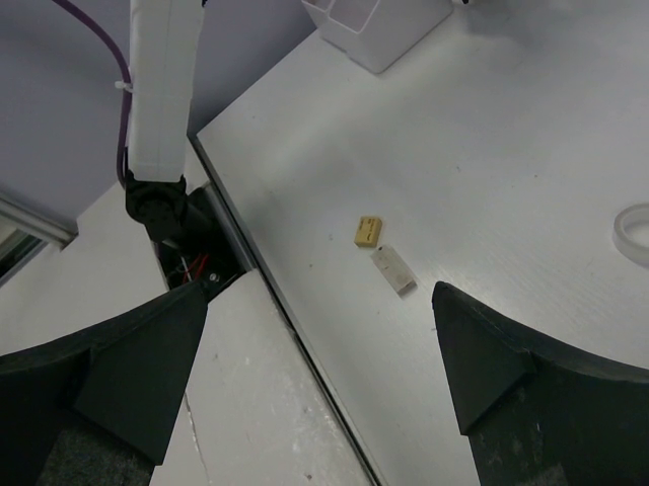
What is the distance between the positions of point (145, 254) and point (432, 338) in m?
0.46

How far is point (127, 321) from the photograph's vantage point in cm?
10.1

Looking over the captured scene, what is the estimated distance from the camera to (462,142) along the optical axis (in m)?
0.44

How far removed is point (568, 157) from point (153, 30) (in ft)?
1.27

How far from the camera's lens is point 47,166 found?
67.2 centimetres

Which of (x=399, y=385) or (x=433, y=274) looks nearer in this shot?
(x=399, y=385)

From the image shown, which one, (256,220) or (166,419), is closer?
(166,419)

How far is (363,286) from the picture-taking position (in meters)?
0.41

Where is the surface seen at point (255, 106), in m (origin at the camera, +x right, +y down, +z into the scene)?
(-0.133, -0.227, 0.675)

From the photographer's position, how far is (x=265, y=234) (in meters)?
0.52

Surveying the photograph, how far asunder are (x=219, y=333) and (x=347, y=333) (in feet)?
0.54

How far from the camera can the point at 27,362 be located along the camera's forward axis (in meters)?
0.07

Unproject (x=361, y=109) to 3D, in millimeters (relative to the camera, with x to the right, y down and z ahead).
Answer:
(39, -179, 545)

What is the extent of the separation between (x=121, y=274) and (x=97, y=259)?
0.281ft

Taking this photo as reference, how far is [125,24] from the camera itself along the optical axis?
60.1 cm

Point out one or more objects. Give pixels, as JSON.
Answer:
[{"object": "tape ring", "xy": [635, 231]}]

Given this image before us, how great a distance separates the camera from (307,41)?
69.7cm
